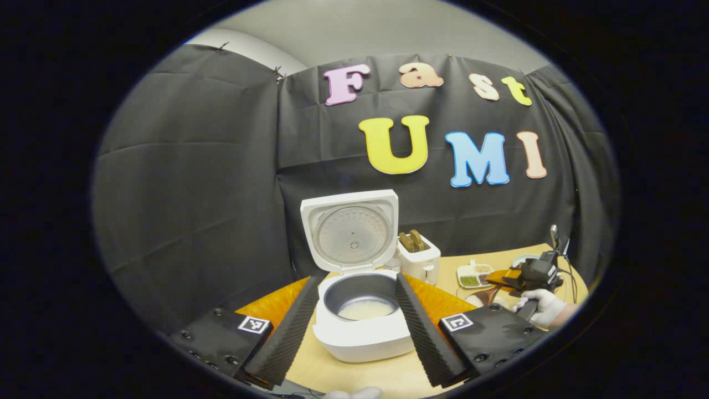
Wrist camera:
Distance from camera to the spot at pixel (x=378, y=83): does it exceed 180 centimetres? No.
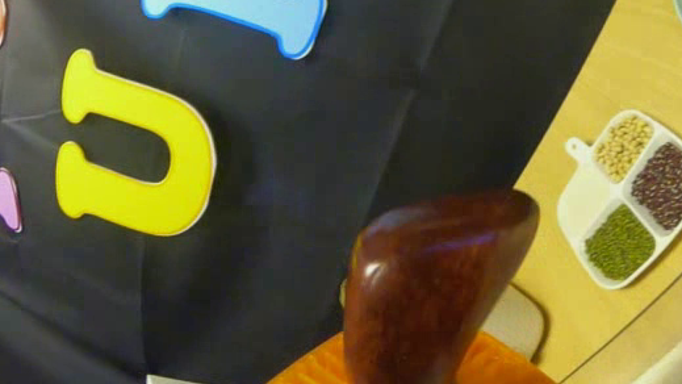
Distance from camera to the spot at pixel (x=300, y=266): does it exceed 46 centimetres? Yes.
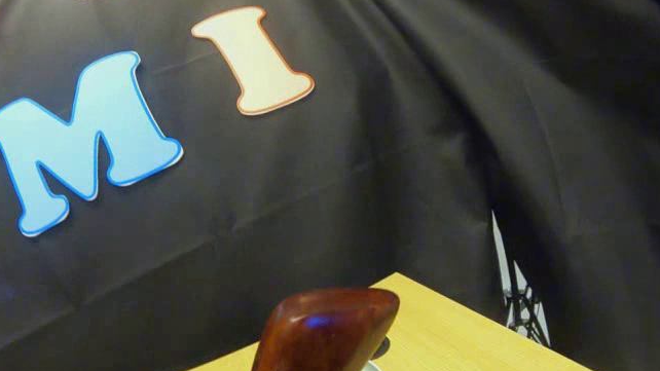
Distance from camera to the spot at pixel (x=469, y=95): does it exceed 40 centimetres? Yes.
